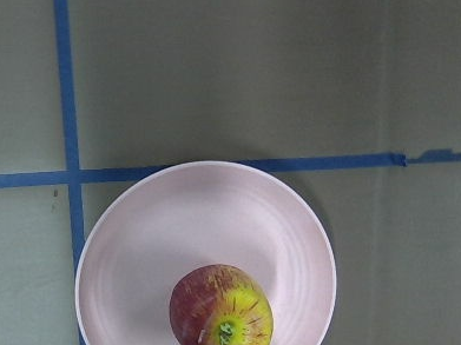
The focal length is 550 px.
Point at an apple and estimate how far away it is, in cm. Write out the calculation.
Pixel: (219, 310)
Edges: (176, 339), (264, 296)
Span in the image = √((264 - 176)² + (339 - 296)²) = 98 px
Physical span ≈ 6.5 cm
Depth = focal length × physical span / span in the image = 550 × 6.5 / 98 = 36.5 cm
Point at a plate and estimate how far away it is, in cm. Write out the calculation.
Pixel: (193, 216)
Edges: (76, 287), (335, 287)
Span in the image = 335 - 76 = 259 px
Physical span ≈ 19.0 cm
Depth = focal length × physical span / span in the image = 550 × 19.0 / 259 = 40.3 cm
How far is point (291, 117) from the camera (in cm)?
39.7
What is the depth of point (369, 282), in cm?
43.1
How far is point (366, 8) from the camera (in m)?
0.386
